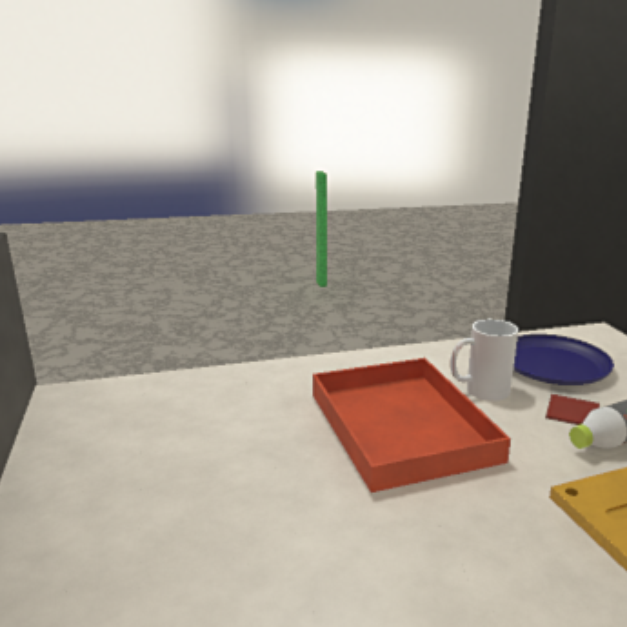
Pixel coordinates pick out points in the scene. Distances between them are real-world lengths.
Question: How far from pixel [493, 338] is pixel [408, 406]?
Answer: 7in

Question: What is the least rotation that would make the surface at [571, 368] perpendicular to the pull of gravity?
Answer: 0°

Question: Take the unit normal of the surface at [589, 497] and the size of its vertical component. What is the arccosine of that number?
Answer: 0°

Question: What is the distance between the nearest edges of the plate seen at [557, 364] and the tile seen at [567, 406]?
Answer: 1in

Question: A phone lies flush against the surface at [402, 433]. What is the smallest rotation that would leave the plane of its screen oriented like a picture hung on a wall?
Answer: 90°

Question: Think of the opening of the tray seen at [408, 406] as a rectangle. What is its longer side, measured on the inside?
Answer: 10in

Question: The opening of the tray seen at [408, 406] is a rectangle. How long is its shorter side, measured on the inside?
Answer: 7in

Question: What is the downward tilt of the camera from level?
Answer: 21°

